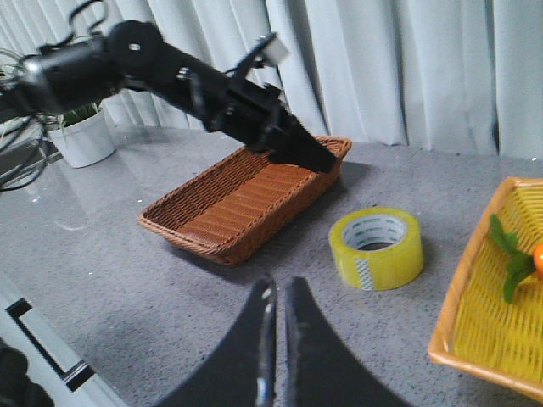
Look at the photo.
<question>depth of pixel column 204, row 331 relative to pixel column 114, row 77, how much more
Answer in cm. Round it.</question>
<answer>12</answer>
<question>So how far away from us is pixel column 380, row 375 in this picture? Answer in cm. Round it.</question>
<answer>40</answer>
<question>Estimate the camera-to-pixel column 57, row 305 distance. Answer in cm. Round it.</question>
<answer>66</answer>
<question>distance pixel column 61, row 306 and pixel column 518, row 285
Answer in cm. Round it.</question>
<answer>63</answer>
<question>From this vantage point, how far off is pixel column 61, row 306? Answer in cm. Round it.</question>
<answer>65</answer>
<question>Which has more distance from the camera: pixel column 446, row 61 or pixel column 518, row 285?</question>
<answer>pixel column 446, row 61</answer>
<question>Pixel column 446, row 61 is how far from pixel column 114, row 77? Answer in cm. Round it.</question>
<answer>48</answer>
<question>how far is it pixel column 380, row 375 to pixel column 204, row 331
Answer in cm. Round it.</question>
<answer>22</answer>
